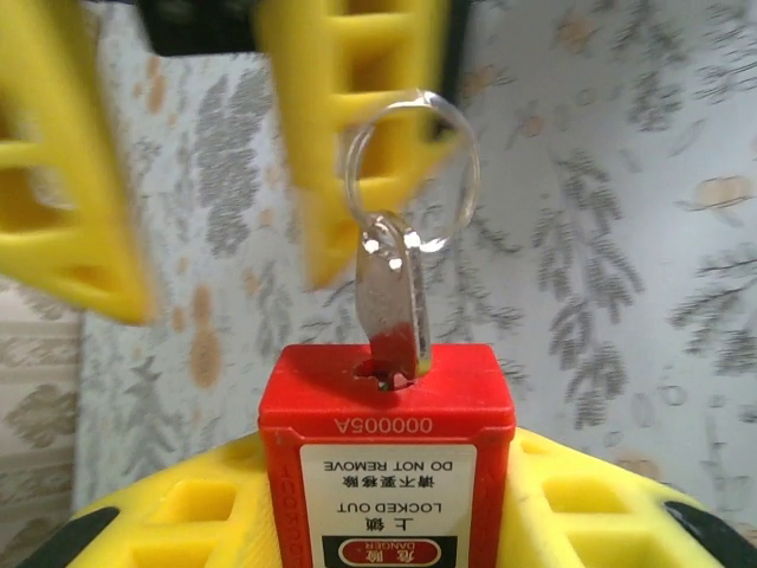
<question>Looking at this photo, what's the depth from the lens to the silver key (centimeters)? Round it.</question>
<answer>~7 cm</answer>
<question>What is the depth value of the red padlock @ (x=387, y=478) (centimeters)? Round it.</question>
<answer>~7 cm</answer>
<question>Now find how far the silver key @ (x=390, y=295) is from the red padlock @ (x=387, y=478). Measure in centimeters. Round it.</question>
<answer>~3 cm</answer>
